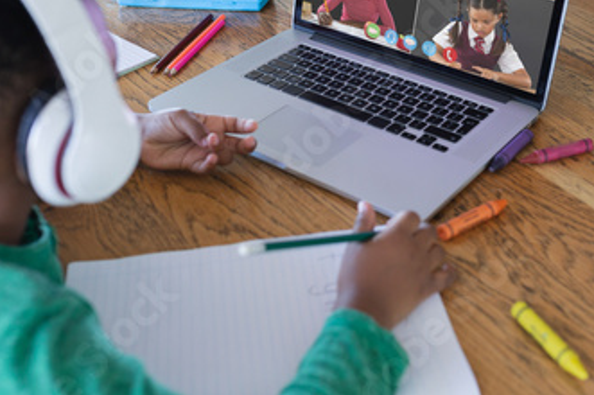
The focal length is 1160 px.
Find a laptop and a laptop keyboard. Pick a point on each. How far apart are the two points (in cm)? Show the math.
Laptop: pixel (408, 26), depth ≈ 118.8 cm
Laptop keyboard: pixel (372, 96), depth ≈ 115.3 cm
Gap in the image plane ≈ 8.0 cm
Depth gap = 118.8 - 115.3 = 3.5 cm
Distance = √(gap in the image plane² + depth gap²) = √(8.0² + 3.5²) = 8.7 cm
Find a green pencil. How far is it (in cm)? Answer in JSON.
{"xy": [300, 241], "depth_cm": 89.8}
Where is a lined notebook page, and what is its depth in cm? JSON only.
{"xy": [246, 320], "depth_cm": 90.6}
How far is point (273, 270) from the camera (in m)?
0.950
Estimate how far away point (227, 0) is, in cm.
135.0
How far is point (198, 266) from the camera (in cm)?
95.3
